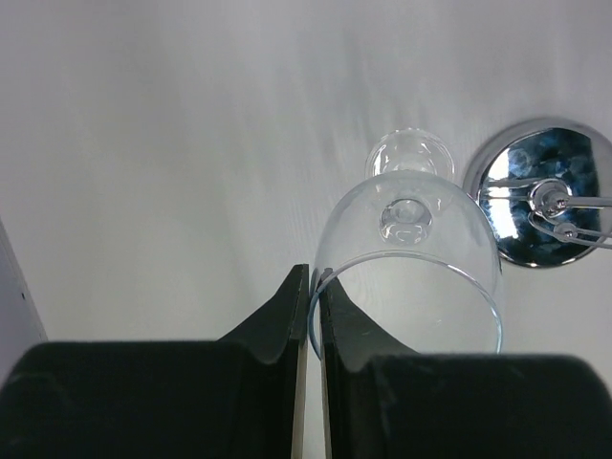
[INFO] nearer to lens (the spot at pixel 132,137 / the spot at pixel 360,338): spot at pixel 360,338
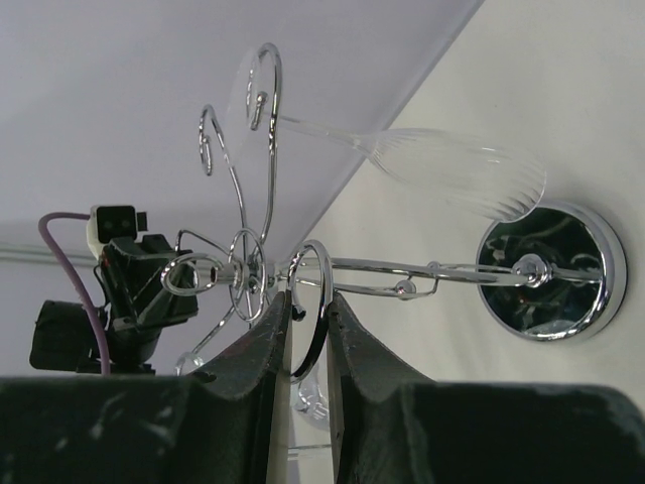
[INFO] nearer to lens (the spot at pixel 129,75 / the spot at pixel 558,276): spot at pixel 558,276
